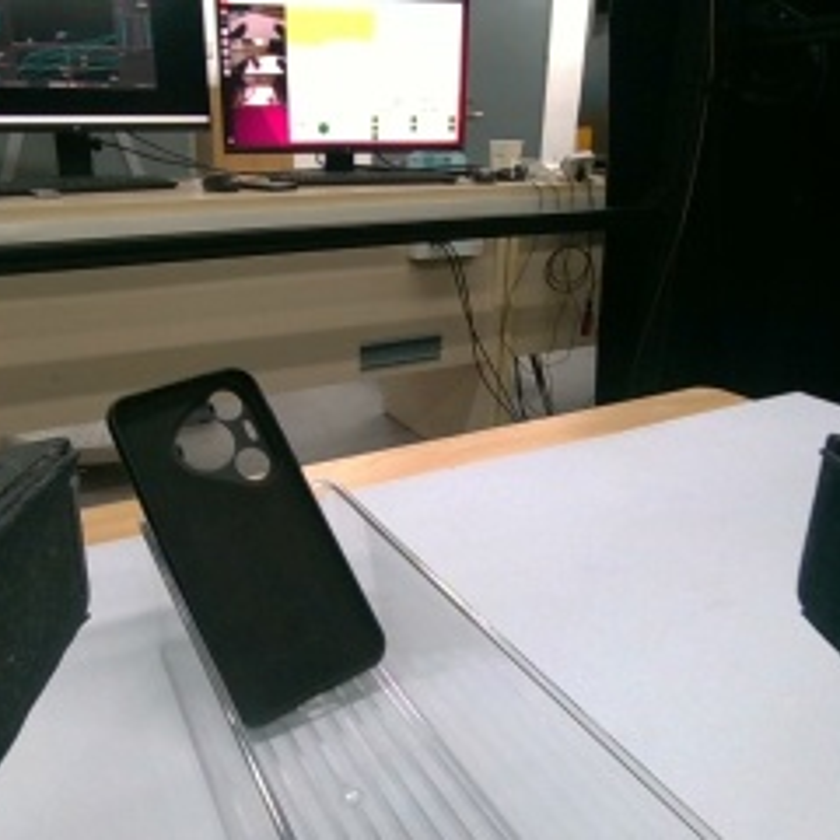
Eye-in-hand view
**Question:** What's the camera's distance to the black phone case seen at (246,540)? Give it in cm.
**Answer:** 35.8 centimetres

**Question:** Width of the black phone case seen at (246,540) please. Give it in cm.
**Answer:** 7.7 centimetres

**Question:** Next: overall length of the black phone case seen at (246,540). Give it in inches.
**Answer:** 6.5 inches

